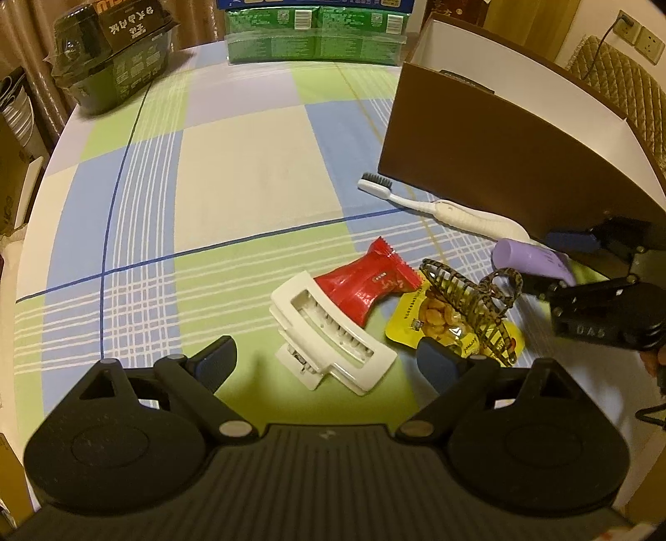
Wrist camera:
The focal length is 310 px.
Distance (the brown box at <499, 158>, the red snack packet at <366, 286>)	5.9 inches.
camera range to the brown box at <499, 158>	8.4 inches.
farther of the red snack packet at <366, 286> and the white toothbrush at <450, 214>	The white toothbrush.
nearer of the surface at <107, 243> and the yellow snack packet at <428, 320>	The yellow snack packet at <428, 320>.
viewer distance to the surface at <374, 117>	13.2 inches.
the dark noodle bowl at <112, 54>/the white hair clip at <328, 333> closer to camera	The white hair clip.
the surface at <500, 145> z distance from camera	8.0 inches.
